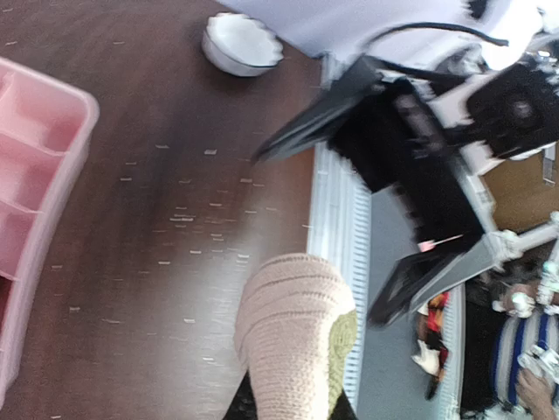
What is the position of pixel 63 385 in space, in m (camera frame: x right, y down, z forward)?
(-0.229, 0.170, 0.208)

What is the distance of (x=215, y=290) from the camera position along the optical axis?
34.3 cm

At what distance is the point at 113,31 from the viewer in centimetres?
34.1

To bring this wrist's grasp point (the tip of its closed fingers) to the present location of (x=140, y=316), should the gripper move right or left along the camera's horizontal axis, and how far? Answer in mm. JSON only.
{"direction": "left", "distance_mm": 161}

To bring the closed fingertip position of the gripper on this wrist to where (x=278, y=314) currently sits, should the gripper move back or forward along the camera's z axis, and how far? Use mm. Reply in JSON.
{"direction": "back", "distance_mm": 17}

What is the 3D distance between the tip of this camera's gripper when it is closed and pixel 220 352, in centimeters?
26.6

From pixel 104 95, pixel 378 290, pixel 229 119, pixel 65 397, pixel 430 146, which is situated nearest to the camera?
pixel 430 146

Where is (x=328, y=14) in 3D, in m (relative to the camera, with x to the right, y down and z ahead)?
(0.090, -0.445, 0.532)

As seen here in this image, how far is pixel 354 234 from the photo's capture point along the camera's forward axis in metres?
0.513

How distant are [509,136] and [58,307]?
0.385 metres

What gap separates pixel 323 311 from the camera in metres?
0.077

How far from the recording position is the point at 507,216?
2178mm

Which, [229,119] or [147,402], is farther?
[229,119]

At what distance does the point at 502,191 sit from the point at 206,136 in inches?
109.02

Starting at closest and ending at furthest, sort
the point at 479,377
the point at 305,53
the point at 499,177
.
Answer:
1. the point at 305,53
2. the point at 479,377
3. the point at 499,177

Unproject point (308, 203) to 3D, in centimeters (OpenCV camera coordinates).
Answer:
(3.5, -2.5, 47.4)

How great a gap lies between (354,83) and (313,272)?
4.09 inches

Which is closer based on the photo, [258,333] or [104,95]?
[258,333]

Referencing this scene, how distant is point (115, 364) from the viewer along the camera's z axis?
0.818 feet

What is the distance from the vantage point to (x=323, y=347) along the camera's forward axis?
0.070 metres

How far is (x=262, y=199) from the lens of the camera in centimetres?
42.2

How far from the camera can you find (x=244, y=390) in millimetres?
68

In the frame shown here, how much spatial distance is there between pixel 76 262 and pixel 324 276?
290 millimetres

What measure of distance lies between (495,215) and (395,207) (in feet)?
7.664

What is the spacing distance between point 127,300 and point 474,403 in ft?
3.632

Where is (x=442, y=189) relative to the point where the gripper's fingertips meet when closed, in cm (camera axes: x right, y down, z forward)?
(8.9, -7.0, 6.2)

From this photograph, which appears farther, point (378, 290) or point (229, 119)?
point (378, 290)
